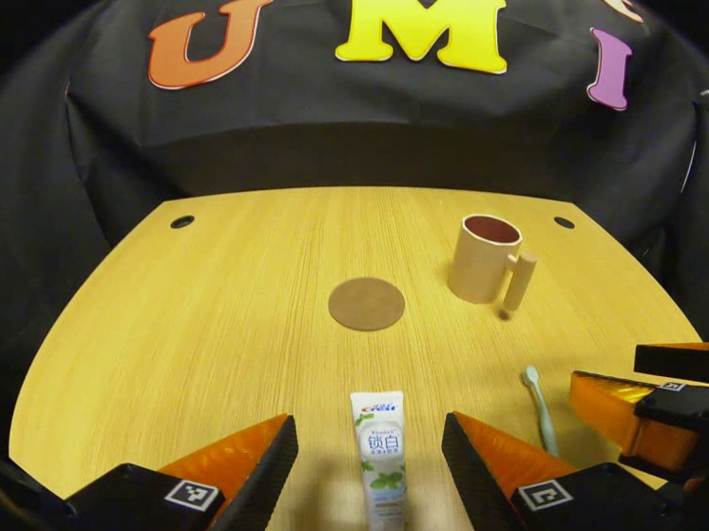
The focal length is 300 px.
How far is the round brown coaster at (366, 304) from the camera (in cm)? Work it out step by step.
Real size ≈ 9.0 cm
Edge pixels: (328, 303), (405, 303)
Size in pixels = 405 - 328 = 77 px
Distance from the camera = focal length × real size / size in pixels = 300 × 9.0 / 77 = 35.1 cm
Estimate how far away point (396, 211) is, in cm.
54.1
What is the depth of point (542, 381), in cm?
27.0
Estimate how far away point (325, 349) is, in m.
0.303
